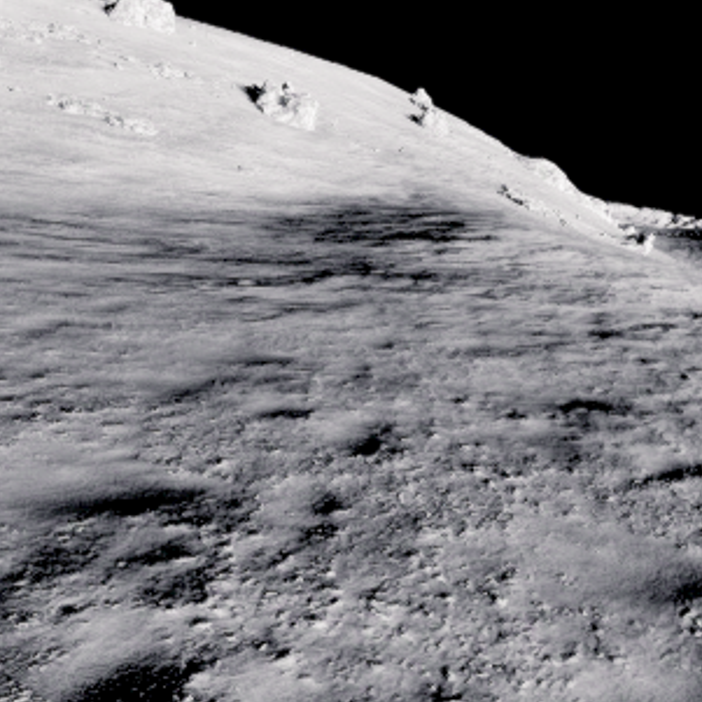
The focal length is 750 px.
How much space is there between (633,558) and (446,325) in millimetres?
7799

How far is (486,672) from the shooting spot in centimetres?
451

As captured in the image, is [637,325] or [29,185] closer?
[637,325]

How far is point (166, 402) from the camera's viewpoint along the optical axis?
7.98 meters

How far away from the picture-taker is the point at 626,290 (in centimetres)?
1999

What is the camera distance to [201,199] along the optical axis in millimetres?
33840

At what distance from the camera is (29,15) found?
60.3 m

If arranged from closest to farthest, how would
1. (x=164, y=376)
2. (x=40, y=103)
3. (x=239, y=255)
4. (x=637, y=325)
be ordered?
(x=164, y=376)
(x=637, y=325)
(x=239, y=255)
(x=40, y=103)

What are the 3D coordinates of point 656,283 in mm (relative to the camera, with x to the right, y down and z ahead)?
(9453, -2137, 22495)

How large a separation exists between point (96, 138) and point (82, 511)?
3813 centimetres

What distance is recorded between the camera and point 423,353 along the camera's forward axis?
37.1 feet

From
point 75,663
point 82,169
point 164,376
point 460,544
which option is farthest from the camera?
point 82,169

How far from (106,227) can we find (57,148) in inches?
714

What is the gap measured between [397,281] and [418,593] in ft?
41.9

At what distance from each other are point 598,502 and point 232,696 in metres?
3.89

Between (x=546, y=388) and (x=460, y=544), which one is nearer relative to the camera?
(x=460, y=544)

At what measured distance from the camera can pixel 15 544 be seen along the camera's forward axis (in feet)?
17.0

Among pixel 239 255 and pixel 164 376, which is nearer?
pixel 164 376

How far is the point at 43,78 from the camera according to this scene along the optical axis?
4768 centimetres

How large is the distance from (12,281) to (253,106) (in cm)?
5070

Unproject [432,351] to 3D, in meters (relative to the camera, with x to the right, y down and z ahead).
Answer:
(1.26, -0.07, 11.50)

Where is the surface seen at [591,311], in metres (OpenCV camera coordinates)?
(5.33, -0.94, 16.34)

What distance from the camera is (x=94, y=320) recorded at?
1087 centimetres
